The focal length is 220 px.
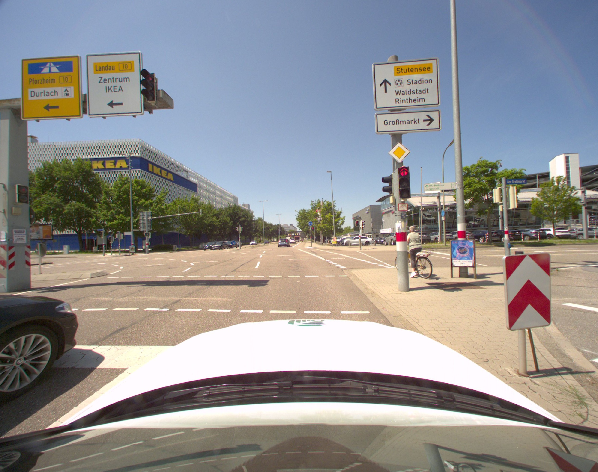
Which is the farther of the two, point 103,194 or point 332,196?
point 103,194

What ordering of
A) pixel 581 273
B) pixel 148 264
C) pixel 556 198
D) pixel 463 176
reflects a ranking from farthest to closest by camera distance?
pixel 556 198
pixel 463 176
pixel 148 264
pixel 581 273

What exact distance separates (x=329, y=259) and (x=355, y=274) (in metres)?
5.57

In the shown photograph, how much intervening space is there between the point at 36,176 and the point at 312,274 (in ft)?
209

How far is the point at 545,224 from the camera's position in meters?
40.8

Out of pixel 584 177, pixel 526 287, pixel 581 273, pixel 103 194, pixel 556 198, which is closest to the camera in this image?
pixel 526 287

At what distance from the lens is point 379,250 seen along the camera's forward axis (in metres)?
21.2

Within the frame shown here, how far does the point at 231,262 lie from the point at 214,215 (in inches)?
2167

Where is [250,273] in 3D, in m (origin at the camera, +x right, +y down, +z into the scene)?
(-2.14, 1.58, 9.14)

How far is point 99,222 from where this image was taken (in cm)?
4666

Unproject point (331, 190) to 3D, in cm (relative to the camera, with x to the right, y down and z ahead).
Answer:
(390, -595, 3030)

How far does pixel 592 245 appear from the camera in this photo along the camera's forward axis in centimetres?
1698

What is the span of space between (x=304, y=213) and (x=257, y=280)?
58.3m

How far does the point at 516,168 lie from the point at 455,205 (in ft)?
84.5

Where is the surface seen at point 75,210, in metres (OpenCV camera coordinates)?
(-42.33, -4.32, 41.51)

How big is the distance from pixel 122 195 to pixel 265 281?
49837mm

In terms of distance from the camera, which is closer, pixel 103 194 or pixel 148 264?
pixel 148 264

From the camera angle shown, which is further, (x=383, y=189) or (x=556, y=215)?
(x=556, y=215)

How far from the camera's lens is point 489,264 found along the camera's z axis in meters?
9.94

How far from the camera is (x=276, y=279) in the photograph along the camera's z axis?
790 cm

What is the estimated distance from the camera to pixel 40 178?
43.4 metres

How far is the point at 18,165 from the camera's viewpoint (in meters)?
7.08

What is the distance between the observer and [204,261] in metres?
15.3
